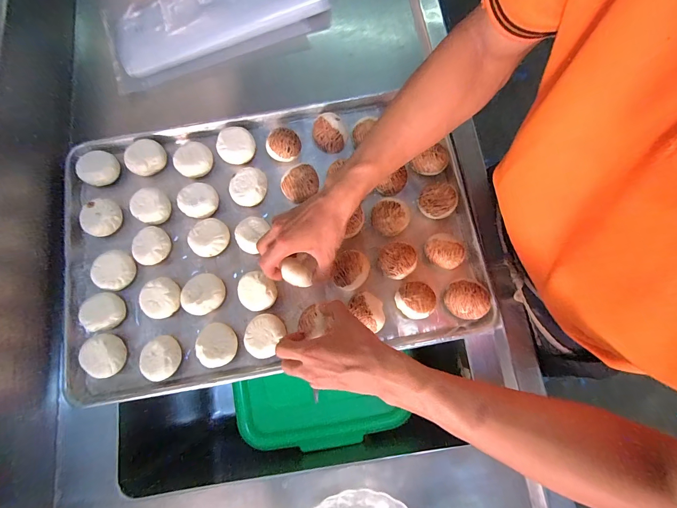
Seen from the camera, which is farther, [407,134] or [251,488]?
[251,488]

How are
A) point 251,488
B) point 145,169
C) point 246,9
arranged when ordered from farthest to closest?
point 246,9 → point 145,169 → point 251,488

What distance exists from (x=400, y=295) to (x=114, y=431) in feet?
1.533

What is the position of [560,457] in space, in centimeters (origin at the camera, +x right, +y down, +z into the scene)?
(17.8, 16.2, 26.0)

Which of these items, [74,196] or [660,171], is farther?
[74,196]

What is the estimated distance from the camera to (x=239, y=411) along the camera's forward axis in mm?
514

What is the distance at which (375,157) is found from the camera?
0.367 m

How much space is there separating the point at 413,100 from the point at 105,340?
19.79 inches

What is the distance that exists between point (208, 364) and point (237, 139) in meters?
0.336

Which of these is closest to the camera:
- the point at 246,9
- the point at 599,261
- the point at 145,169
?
the point at 599,261

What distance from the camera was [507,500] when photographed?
17.15 inches

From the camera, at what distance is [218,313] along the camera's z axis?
0.488m

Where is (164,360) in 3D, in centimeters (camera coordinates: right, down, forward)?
(-23.3, 14.3, 43.6)

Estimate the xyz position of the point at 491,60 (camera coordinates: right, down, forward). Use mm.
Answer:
(156, -198, 332)

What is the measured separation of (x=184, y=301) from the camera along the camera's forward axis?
0.453m

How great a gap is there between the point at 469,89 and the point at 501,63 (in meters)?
0.037

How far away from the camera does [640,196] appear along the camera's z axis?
223 mm

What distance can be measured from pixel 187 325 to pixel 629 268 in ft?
1.666

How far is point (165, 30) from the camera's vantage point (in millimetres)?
587

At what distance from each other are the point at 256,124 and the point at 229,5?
258 mm

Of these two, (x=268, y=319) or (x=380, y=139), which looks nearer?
(x=380, y=139)

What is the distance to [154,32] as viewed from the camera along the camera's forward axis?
23.03 inches

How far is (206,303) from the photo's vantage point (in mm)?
456
